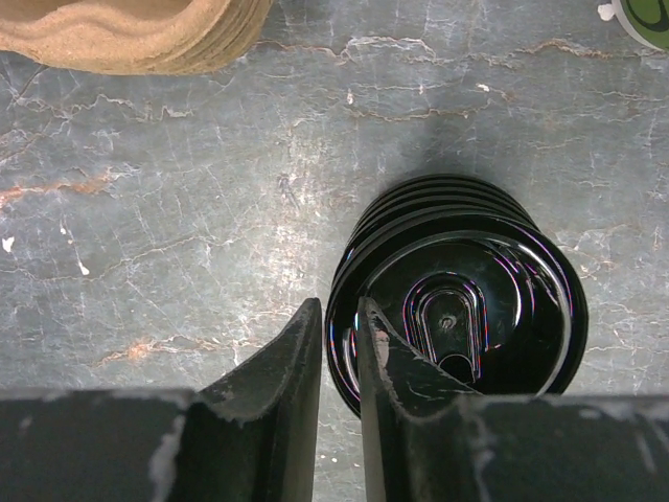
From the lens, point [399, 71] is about 20.2 centimetres away.
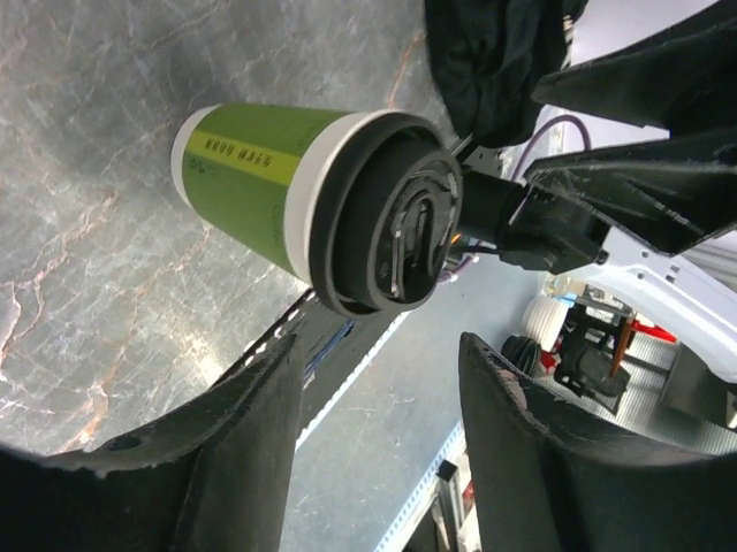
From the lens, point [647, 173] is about 20.5 centimetres away.
